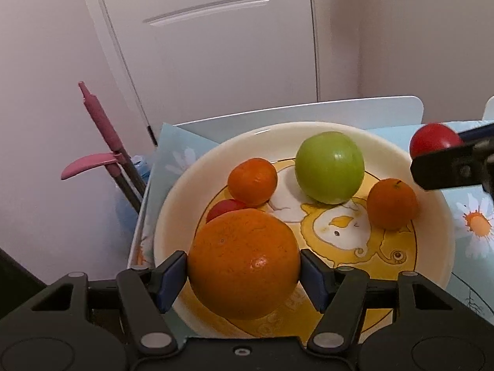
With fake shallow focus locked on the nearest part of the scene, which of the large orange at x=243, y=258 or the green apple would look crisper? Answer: The large orange
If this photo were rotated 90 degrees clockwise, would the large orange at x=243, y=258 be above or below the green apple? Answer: Above
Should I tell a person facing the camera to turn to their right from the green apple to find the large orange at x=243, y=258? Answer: Yes
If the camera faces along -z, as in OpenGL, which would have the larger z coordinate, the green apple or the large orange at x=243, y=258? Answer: The large orange
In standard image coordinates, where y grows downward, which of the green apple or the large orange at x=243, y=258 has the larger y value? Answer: The large orange
